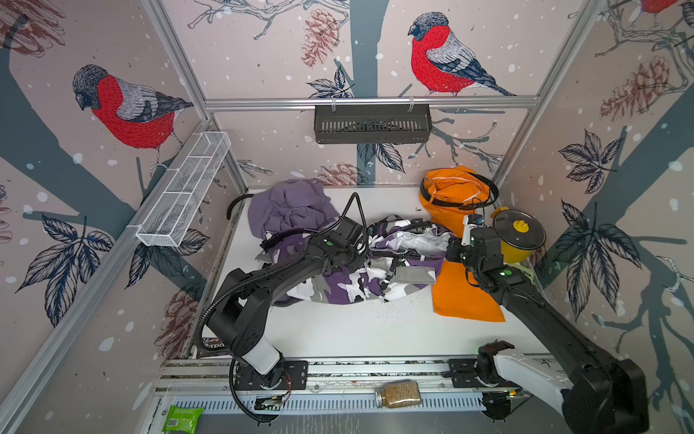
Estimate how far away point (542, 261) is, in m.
0.95
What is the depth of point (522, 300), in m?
0.53
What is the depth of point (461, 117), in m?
1.02
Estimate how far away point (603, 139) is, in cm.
68.7
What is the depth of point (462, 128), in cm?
105.0
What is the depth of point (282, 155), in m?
1.15
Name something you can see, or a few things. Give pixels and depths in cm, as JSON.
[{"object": "black belt on orange trousers", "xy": [482, 203], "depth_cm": 112.8}, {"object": "black hanging wire basket", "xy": [334, 124], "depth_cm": 95.8}]
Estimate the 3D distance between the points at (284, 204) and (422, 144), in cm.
63.4
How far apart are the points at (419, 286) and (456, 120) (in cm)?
64.8
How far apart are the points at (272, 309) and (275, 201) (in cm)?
43.1
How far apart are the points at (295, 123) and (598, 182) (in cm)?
97.0
